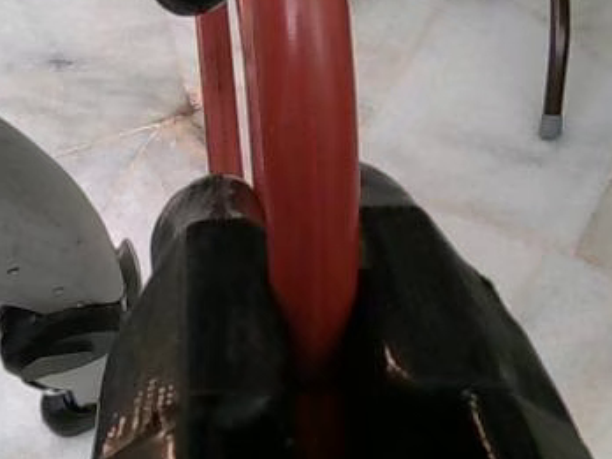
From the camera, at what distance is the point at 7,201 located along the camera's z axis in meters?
0.270

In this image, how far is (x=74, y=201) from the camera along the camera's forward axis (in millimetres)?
318

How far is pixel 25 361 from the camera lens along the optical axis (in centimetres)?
34.6

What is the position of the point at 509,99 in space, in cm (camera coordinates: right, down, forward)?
(26.7, -17.3, 99.5)

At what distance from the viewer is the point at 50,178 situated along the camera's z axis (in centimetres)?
30.0

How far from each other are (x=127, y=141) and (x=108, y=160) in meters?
0.040

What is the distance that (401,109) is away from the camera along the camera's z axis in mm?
1003

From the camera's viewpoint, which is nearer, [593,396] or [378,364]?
[378,364]

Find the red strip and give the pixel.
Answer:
[294, 97]

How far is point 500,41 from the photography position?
41.12 inches

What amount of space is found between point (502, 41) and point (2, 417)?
829 mm

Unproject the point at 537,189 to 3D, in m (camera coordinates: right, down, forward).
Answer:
(0.284, -0.050, 0.928)

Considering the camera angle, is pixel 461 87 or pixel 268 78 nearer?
pixel 268 78

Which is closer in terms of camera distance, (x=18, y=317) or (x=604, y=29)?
(x=18, y=317)

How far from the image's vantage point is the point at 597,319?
841 mm

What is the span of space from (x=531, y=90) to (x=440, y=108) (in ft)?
0.397

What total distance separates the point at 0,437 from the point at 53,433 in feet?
0.220

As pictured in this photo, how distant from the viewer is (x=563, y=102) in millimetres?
981
